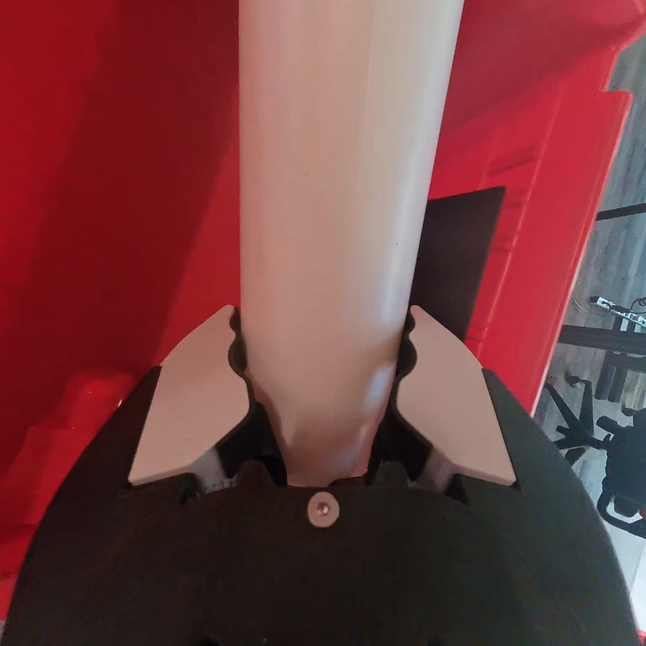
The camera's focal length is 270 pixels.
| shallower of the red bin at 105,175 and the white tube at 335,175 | The white tube. |
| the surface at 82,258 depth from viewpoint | 12.6 cm. |
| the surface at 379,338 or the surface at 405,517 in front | The surface at 405,517. |
